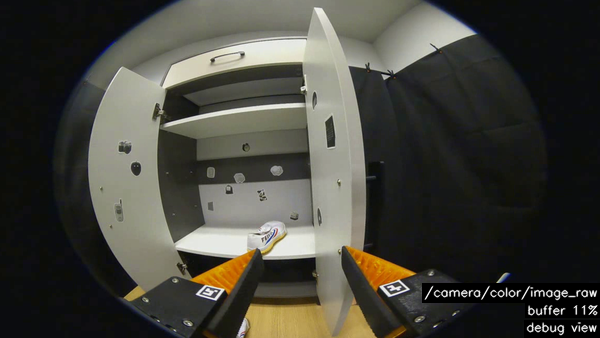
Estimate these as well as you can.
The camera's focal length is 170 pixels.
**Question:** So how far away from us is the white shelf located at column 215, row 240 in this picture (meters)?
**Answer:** 0.462 m.

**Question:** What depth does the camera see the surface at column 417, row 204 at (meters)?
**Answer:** 0.781 m.

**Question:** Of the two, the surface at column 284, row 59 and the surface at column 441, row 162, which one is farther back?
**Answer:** The surface at column 441, row 162.

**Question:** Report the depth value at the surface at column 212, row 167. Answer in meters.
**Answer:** 0.646 m.

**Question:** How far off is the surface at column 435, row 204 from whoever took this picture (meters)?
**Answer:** 0.651 m.

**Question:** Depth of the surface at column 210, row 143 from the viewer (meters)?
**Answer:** 0.647 m.

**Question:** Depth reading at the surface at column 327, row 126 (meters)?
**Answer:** 0.204 m.

